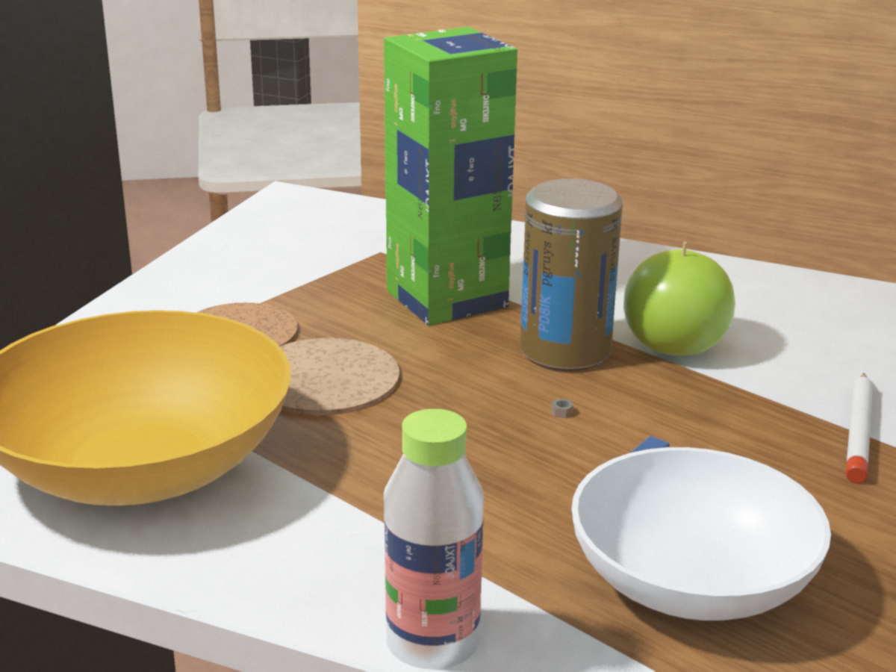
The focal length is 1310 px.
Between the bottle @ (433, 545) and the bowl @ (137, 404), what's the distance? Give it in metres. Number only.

0.318

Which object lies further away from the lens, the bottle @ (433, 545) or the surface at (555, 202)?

surface at (555, 202)

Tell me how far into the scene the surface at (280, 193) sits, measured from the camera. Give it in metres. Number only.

1.227

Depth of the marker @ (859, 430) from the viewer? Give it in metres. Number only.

0.833

